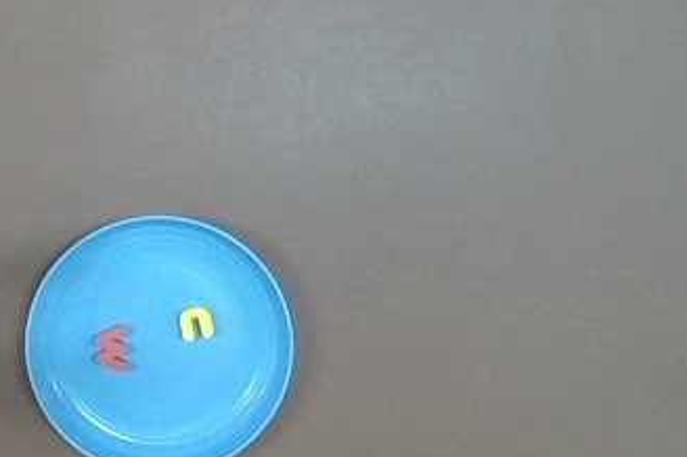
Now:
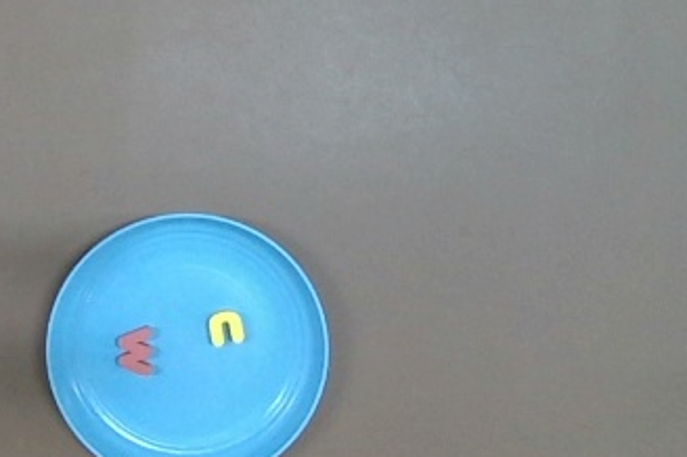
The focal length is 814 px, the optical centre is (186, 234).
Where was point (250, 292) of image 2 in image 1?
[217, 288]
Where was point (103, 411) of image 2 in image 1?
[83, 407]
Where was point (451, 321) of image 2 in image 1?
[411, 309]
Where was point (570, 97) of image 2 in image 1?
[515, 91]
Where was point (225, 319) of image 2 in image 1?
[194, 315]
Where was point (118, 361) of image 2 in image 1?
[95, 359]
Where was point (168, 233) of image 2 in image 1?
[137, 235]
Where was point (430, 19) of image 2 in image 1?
[378, 23]
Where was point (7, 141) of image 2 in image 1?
out of view
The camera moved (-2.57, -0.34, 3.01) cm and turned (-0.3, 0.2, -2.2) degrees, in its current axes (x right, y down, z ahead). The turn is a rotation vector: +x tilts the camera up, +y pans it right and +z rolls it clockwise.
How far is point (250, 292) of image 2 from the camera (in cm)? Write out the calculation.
Match in image 1: (217, 288)
Lens distortion: small
Corrected for the turn = (217, 288) rotated by (0.3, -0.2, 2.2) degrees = (212, 285)
Shift in x = 212 - 250 = -38 px
Pixels from centre = 212 - 186 = 26 px
Depth = (focal length * move right - pixels from centre * move ahead) / shift = (814 * (-2.57) - 26 * 3.01) / (-38) = (-2091.98 - 78.26) / (-38) = -2170.24 / (-38) = 57.1 cm
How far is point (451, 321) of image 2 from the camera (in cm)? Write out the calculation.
Match in image 1: (411, 309)
Lens distortion: small
Corrected for the turn = (411, 309) rotated by (0.3, -0.2, 2.2) degrees = (405, 313)
Shift in x = 405 - 451 = -46 px
Pixels from centre = 405 - 186 = 219 px
Depth = (focal length * move right - pixels from centre * move ahead) / shift = (814 * (-2.57) - 219 * 3.01) / (-46) = (-2091.98 - 659.19) / (-46) = -2751.17 / (-46) = 59.8 cm
